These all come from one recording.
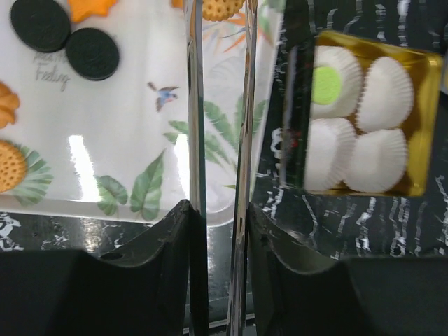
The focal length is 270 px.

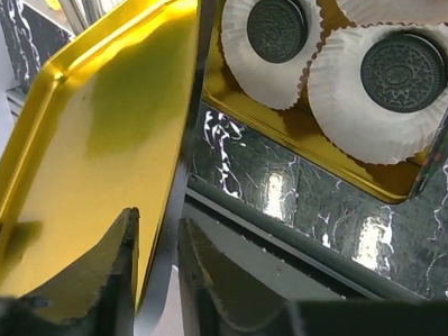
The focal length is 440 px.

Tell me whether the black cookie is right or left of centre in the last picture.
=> right
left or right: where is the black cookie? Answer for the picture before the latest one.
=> left
